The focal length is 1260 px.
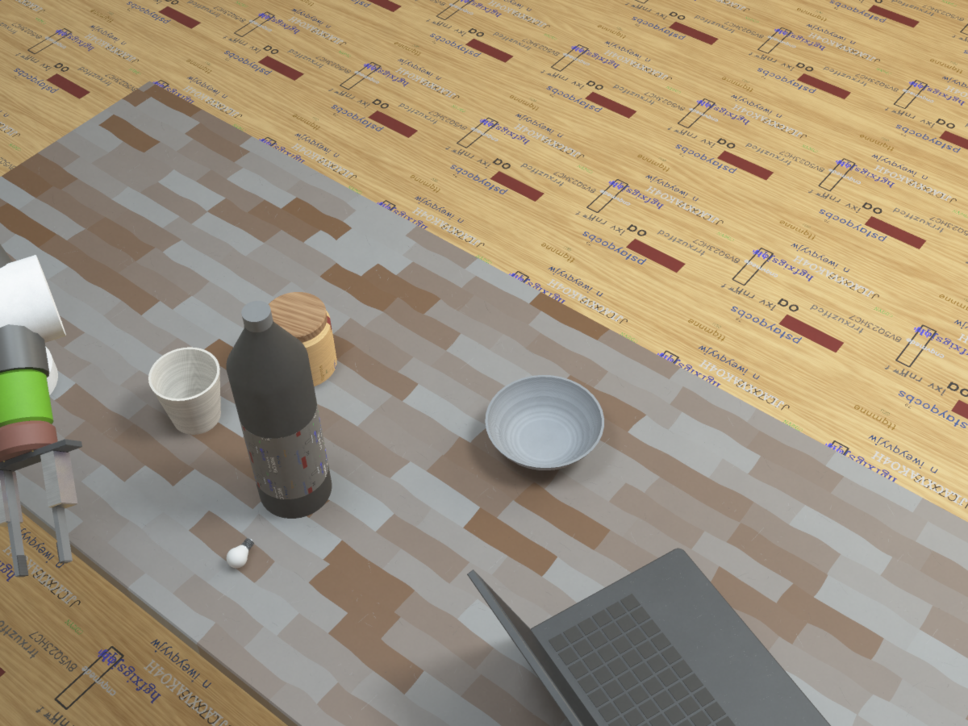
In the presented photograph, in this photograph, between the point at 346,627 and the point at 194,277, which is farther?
the point at 194,277

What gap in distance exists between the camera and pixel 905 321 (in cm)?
266.5

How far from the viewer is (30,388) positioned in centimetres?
119.0

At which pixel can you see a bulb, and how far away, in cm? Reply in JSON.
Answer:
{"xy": [239, 554], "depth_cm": 144.2}

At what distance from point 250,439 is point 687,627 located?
524 millimetres

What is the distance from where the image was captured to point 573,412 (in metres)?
1.581

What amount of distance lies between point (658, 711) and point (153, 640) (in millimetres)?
1171

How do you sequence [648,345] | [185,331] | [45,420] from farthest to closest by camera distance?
[648,345] → [185,331] → [45,420]

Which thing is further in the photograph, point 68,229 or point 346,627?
point 68,229

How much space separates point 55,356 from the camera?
5.505 feet

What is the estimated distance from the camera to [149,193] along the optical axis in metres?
1.892

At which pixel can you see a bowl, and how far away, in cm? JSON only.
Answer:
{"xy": [544, 422], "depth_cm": 158.4}

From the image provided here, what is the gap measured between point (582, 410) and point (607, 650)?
0.327 metres

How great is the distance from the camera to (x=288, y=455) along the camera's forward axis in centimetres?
140.9

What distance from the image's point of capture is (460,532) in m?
1.483

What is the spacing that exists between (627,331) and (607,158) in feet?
1.851

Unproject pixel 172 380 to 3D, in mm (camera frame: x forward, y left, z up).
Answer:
(1588, 392, -22)

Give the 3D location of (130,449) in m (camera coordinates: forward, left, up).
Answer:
(1.573, 0.440, -0.108)

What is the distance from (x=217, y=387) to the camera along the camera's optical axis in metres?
1.549
